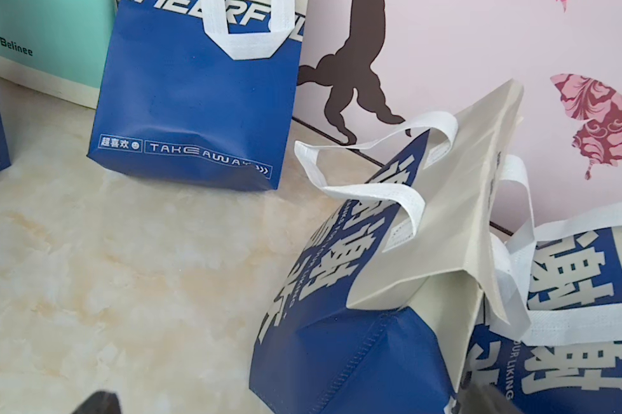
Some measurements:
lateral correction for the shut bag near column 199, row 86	Left
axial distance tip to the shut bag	36.1 cm
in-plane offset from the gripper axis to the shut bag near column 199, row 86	Left by 9.7 cm and down by 3.6 cm
